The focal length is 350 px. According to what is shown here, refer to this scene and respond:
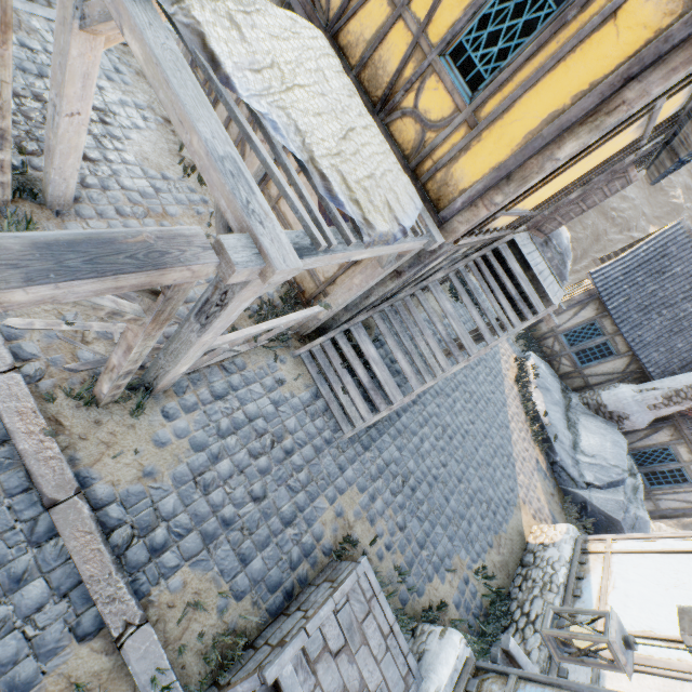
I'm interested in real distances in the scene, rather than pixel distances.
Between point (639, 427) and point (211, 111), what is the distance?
1595 cm

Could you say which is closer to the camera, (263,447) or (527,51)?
(527,51)

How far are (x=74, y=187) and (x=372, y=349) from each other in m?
4.85

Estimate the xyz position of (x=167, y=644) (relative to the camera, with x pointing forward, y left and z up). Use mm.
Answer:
(3488, 1804, -3014)

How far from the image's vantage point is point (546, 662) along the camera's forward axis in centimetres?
559

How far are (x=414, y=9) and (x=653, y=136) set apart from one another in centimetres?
448

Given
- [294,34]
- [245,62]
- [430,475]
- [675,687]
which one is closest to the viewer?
[245,62]

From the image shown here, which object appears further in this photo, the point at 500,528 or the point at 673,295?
the point at 673,295

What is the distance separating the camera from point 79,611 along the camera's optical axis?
10.5ft

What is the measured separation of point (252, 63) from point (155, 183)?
3.48 m

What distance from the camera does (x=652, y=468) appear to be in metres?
13.1

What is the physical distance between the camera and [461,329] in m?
6.72

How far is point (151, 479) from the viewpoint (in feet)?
13.1

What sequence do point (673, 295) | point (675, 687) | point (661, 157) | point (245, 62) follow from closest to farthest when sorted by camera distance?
point (245, 62) → point (675, 687) → point (661, 157) → point (673, 295)

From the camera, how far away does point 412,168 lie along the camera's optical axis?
466 centimetres

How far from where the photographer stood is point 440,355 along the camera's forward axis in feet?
21.6

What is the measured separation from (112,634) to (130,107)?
7517 millimetres

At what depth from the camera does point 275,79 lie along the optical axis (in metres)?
3.21

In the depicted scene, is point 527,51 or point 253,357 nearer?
point 527,51

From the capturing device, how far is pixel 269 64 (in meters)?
3.27

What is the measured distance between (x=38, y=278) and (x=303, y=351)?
4.71 m

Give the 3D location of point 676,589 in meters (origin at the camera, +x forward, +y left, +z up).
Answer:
(5.84, -5.57, -4.11)

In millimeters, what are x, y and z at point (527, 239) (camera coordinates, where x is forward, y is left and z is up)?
(8172, -4277, 2515)
